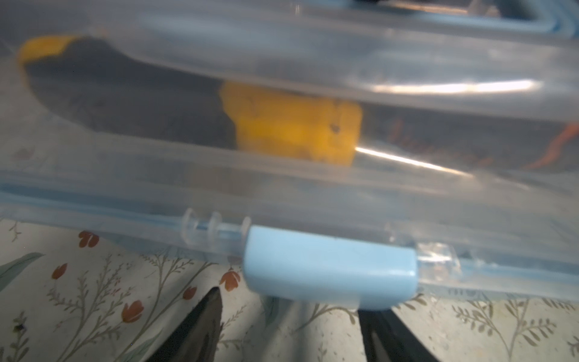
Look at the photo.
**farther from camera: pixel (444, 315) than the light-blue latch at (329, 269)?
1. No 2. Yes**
2.

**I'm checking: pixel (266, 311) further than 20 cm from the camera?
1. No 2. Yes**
1.

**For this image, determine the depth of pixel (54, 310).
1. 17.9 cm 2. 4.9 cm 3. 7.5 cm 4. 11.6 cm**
4.

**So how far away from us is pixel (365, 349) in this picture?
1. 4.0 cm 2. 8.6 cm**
2.

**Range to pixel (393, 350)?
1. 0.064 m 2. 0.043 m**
1.

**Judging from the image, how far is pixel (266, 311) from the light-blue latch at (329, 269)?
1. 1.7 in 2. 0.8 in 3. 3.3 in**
3.

